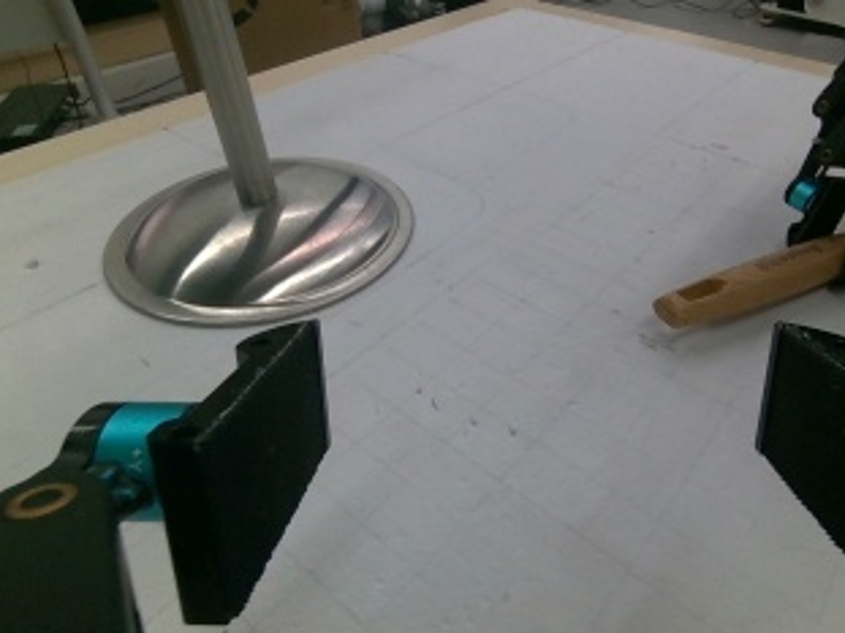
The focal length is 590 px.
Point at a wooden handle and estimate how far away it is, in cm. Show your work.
Pixel: (797, 270)
Opposite edges: (754, 262), (769, 303)
Size in pixels = sqrt((769 - 754)^2 + (303 - 262)^2) = 44 px
Physical size: about 1.9 cm
Distance from the camera = focal length * physical size / size in pixels = 590 * 1.9 / 44 = 25.5 cm
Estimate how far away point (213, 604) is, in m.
0.072
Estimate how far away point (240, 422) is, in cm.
7.6
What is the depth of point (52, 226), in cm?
30.3
